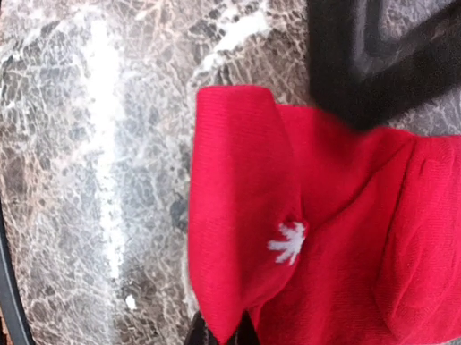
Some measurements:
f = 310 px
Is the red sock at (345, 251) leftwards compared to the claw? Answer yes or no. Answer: no
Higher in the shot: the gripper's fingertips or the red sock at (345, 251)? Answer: In the shot, the red sock at (345, 251) appears higher than the gripper's fingertips.
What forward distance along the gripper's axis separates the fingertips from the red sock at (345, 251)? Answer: I'd say 16 millimetres.
